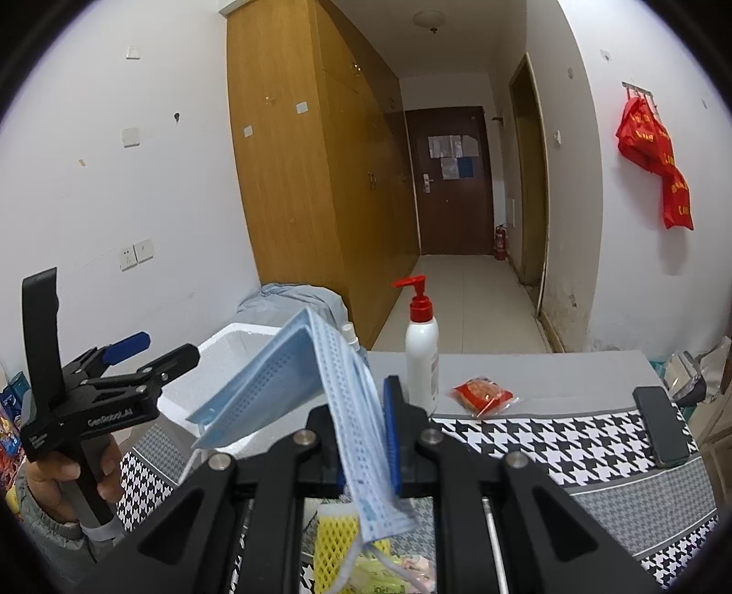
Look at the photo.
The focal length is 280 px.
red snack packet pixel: 485,395
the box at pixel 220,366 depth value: 12.7 inches
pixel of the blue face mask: 311,384
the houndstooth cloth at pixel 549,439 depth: 11.1 inches
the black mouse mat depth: no black mouse mat in view
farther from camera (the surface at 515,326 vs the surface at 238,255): the surface at 515,326
